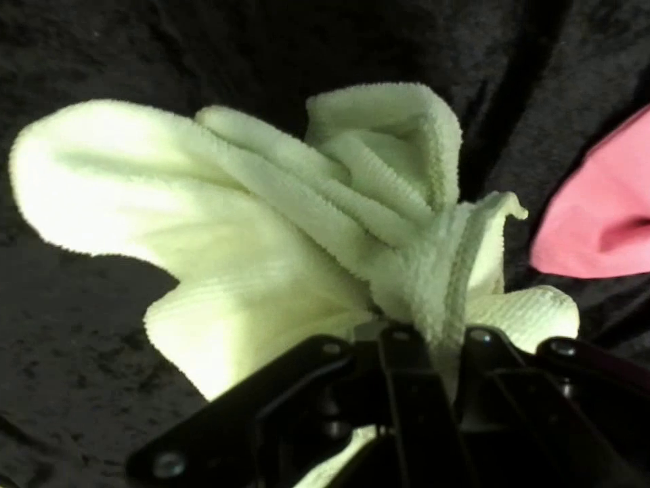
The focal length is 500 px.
The camera is separated from the pale green cloth at (212, 202) by 0.145 m.
The 3D distance between the pale green cloth at (212, 202) and point (546, 128) comes to 0.175 m.
Comparing point (28, 306) with point (415, 184), the object at greater depth is point (28, 306).
Measured in 3D, the distance from point (339, 207) to point (28, 306) is 0.190 m.
Relative to the camera, point (339, 207) sits at a depth of 0.147 m.
Taking depth into account, point (111, 158) and point (452, 265) are 0.099 m apart.
